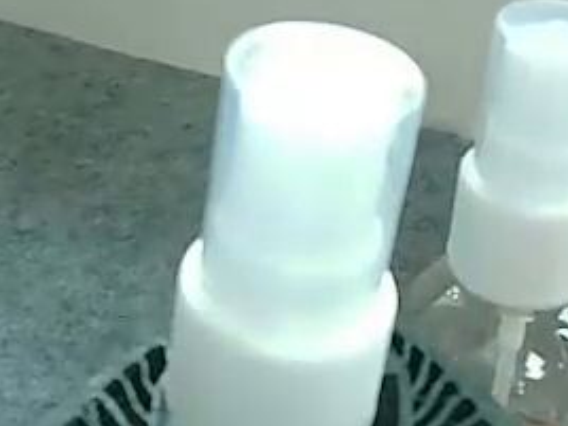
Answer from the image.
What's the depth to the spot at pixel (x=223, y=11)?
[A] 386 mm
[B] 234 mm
[A]
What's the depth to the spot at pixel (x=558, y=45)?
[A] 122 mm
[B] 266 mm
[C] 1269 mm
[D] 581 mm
[A]
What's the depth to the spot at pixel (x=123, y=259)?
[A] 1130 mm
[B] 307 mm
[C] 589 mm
[B]
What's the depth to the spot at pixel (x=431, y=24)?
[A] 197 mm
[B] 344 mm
[B]
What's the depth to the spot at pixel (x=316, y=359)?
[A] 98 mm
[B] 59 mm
[A]
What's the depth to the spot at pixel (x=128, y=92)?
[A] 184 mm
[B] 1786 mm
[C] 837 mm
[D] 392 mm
[D]
